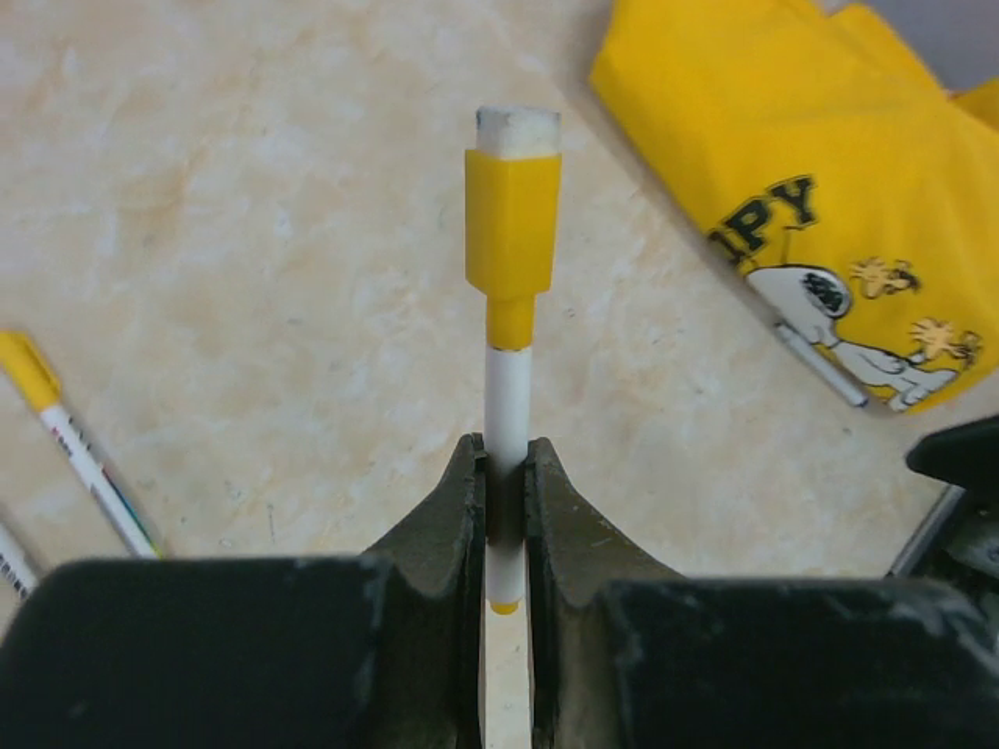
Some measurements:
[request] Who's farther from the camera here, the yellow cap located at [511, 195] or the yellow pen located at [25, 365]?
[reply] The yellow pen
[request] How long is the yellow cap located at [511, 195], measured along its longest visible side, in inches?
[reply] 1.3 inches
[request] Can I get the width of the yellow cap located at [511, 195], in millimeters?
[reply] 16 millimeters
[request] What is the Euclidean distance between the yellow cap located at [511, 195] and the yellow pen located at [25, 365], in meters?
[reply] 0.281 meters
